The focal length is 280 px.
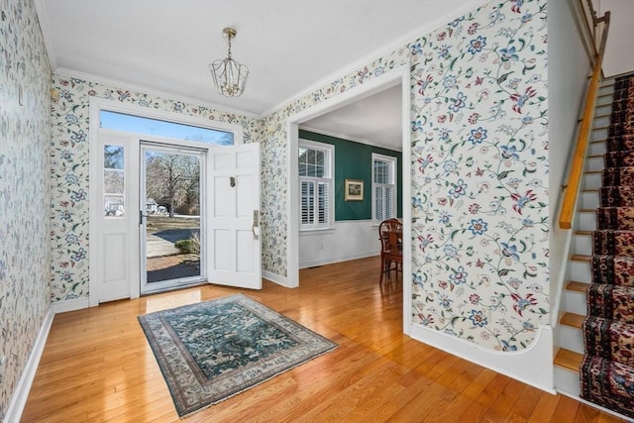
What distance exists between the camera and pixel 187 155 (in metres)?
4.21

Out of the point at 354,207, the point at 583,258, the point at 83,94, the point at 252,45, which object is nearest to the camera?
the point at 583,258

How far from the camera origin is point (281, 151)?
13.5 ft

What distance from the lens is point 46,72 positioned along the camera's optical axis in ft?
8.79

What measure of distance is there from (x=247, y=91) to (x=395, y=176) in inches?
180

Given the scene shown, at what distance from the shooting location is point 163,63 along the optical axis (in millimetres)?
2979

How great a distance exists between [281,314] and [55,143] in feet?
10.0

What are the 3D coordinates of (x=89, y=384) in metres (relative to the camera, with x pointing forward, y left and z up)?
(1.81, 1.47, -1.12)

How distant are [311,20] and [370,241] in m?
4.95

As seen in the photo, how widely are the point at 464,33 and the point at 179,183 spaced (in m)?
4.62

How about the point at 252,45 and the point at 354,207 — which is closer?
the point at 252,45

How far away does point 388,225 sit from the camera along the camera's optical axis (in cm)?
437

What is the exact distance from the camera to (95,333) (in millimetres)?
2551

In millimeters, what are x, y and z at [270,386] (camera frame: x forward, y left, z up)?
(1794, 296, -1126)

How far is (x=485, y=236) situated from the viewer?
1984 mm

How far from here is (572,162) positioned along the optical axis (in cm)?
210

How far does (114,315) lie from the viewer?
298cm

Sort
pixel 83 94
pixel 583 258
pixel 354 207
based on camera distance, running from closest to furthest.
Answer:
1. pixel 583 258
2. pixel 83 94
3. pixel 354 207

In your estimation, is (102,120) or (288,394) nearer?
(288,394)

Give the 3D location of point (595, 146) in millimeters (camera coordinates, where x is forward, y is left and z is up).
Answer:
(2830, -2825, 662)

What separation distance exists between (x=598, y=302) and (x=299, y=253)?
4182 millimetres

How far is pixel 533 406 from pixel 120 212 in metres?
4.27

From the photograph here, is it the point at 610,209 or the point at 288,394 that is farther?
the point at 610,209
